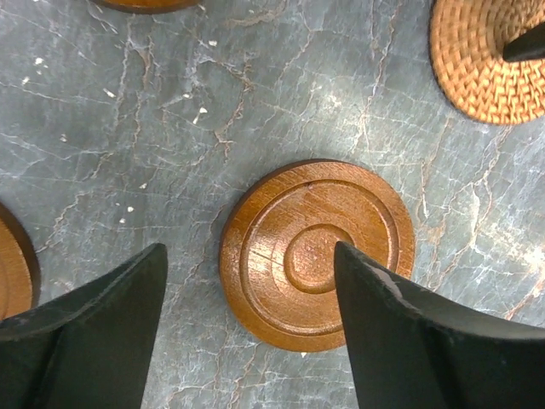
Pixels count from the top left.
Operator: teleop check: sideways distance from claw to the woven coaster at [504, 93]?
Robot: Right: 0.140 meters
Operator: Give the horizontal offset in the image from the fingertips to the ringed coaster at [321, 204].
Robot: Right: 0.038 meters
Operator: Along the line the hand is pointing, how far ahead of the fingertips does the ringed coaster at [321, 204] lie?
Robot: 0.042 meters
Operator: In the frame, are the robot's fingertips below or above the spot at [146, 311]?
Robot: Above
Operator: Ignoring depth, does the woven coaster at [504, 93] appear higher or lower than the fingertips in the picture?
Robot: Higher
